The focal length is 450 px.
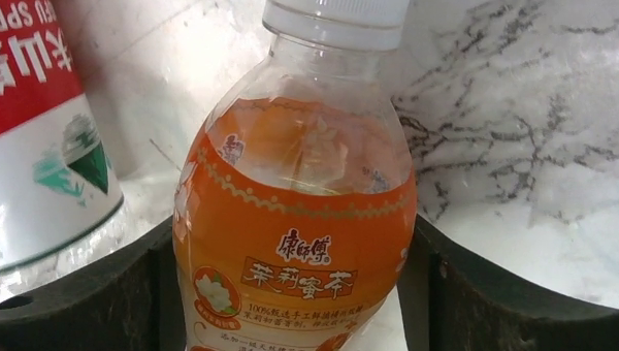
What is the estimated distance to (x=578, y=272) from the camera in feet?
0.490

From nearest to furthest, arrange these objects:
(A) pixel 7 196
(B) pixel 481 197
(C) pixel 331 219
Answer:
(C) pixel 331 219
(A) pixel 7 196
(B) pixel 481 197

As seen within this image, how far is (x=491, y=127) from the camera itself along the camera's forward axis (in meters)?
0.136

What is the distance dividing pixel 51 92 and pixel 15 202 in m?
0.033

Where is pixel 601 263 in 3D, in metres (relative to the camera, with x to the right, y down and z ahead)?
(0.097, 0.029, 0.146)

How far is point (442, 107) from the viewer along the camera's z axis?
13.7 cm

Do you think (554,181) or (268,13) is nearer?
(268,13)

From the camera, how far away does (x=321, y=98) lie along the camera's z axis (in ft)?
0.325

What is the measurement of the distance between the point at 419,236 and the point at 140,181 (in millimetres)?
117

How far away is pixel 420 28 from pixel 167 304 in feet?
0.332

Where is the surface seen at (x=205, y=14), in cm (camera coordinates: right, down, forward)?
(-3.3, -5.2, 14.3)

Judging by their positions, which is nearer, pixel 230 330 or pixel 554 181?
pixel 230 330

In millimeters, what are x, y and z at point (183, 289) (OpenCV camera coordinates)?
(-30, 27, 107)

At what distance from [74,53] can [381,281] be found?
0.136m

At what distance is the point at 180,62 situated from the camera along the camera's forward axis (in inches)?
6.00

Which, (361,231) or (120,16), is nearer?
(361,231)

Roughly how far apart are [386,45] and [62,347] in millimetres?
83

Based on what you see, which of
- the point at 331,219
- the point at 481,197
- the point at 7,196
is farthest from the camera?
the point at 481,197

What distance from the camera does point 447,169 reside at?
145 millimetres

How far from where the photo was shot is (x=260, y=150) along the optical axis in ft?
0.307

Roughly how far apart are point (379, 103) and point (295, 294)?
0.049 meters

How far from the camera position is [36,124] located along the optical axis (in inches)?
5.06

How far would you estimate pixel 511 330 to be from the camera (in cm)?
6.1
